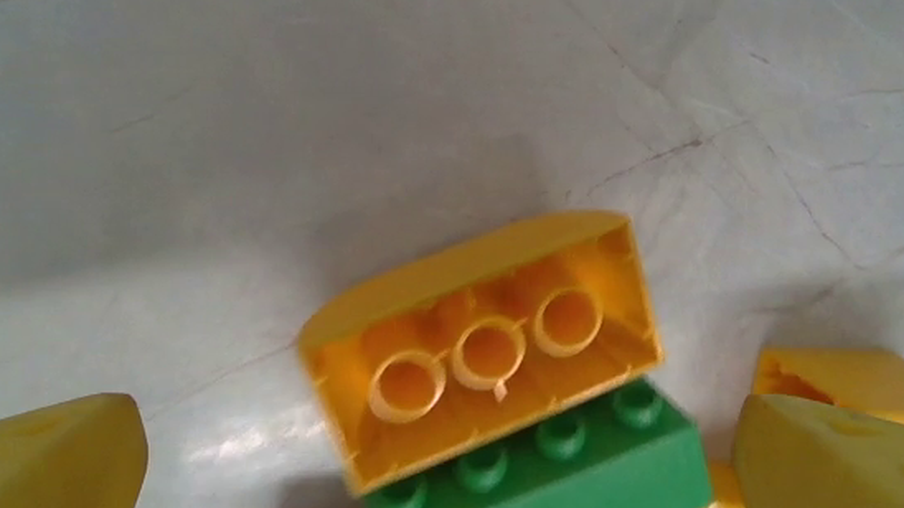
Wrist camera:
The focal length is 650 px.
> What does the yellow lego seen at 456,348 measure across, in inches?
1.4 inches or so.
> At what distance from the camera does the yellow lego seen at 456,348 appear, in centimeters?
Roughly 11.7 centimeters.
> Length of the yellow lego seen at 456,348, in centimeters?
6.3 centimeters or so.
